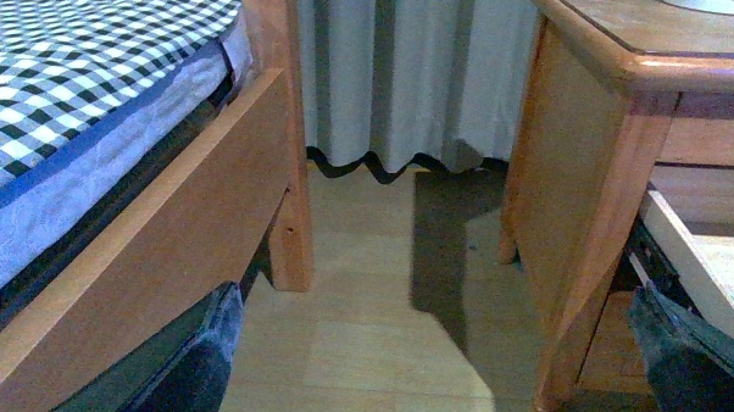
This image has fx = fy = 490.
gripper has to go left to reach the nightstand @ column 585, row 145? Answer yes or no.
No.
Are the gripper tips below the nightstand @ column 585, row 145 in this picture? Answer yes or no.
Yes.
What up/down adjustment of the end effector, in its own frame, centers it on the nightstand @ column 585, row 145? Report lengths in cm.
12.2 cm down.
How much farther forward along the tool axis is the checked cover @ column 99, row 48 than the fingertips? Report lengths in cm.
27.3 cm.
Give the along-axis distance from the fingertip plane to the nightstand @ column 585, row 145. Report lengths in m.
0.362 m.
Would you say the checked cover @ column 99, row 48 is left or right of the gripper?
Left.
